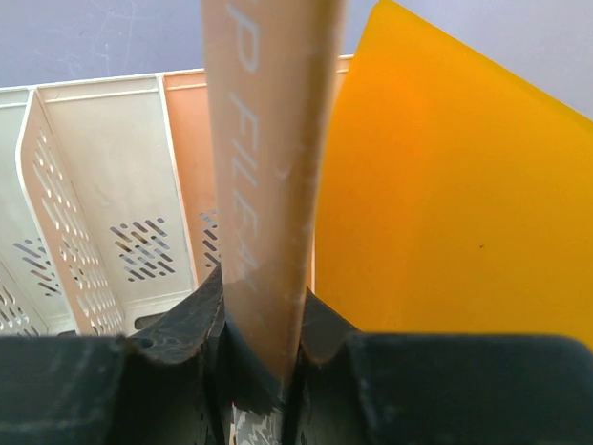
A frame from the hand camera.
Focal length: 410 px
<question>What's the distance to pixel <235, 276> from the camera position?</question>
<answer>I'd say 0.068 m.</answer>
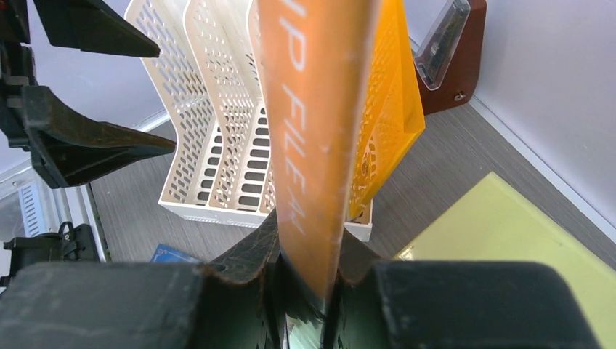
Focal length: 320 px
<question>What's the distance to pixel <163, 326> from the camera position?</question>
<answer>I'd say 0.033 m.</answer>
